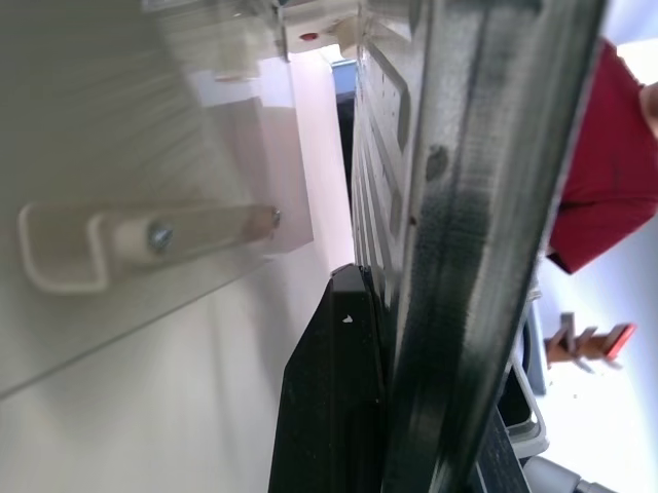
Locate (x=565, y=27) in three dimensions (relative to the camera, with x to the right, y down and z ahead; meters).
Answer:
(0.023, -0.021, 0.038)

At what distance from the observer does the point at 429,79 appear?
44mm

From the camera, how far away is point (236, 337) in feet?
0.753

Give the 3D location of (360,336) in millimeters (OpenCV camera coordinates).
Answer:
(5, 15, 67)

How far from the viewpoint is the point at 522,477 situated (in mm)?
59

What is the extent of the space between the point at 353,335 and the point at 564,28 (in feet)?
0.163

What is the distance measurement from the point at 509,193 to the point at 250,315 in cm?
22.0

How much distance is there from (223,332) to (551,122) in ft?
0.653

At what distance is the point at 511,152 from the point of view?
0.142 feet

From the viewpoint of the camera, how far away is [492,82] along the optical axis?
42 millimetres

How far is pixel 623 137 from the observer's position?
3.057 ft

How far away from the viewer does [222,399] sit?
8.14 inches

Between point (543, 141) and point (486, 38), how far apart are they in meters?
0.012

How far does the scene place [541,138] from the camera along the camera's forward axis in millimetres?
42

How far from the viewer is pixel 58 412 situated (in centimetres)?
11.6

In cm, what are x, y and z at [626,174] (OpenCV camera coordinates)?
(68.9, -17.3, 93.1)

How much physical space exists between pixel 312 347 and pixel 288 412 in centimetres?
1.1
